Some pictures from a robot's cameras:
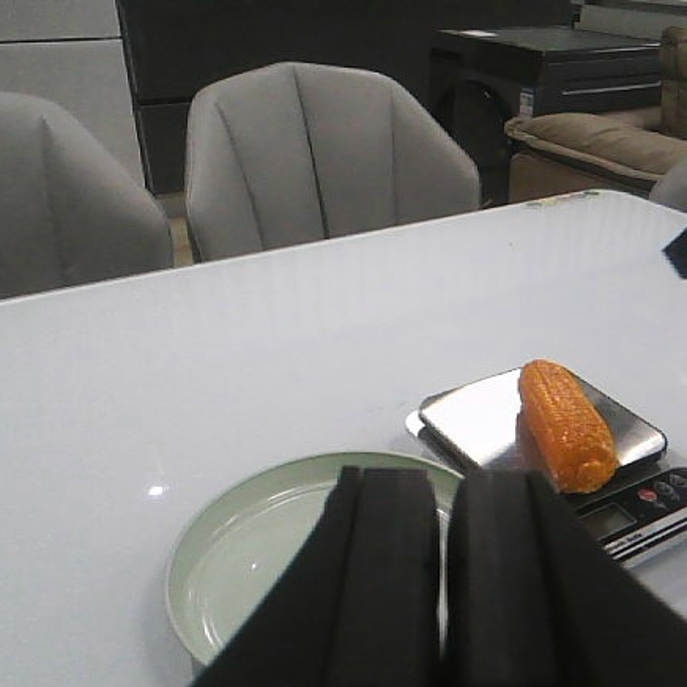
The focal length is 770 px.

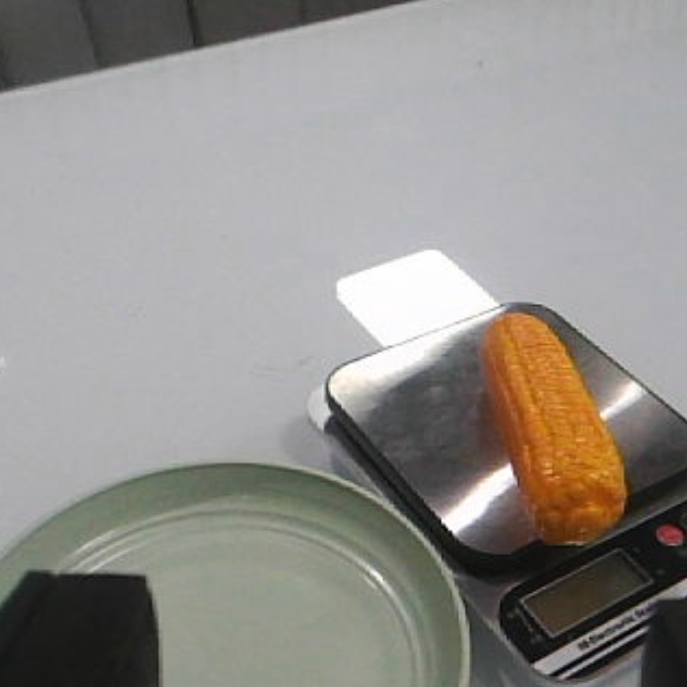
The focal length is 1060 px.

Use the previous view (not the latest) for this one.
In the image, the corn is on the right.
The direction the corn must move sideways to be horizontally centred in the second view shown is left.
